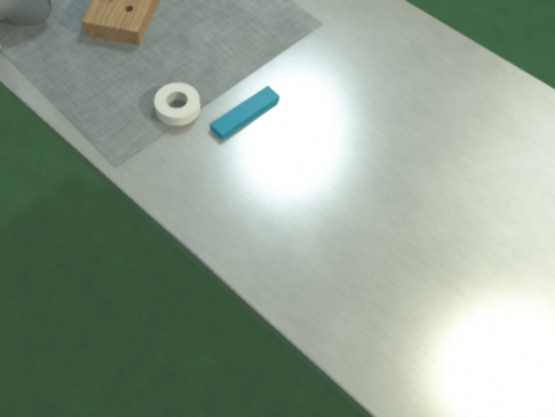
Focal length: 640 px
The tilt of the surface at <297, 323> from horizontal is 0°.
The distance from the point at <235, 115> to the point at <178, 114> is 8 cm.
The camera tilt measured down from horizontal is 59°.
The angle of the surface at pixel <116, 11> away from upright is 89°.
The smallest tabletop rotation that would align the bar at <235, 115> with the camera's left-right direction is 43°.
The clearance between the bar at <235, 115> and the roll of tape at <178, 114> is 3 cm.
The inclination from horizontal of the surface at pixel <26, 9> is 90°.
